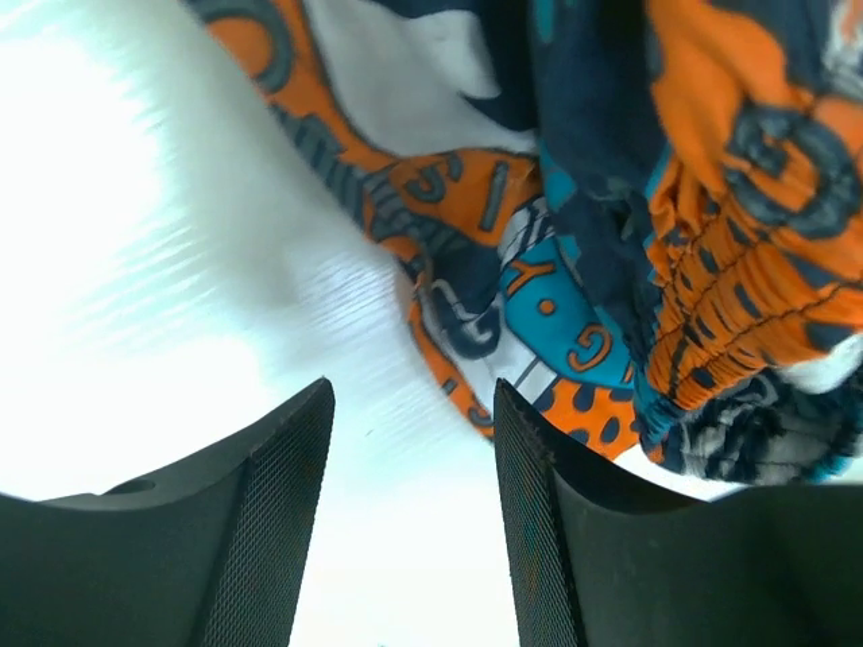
What lateral correction lines the TCP up with the shorts @ (674,229)? Roughly is fine. Reply in plain English. Answer: With respect to the gripper tips, the lateral displacement of the shorts @ (674,229) is 0.05 metres right.
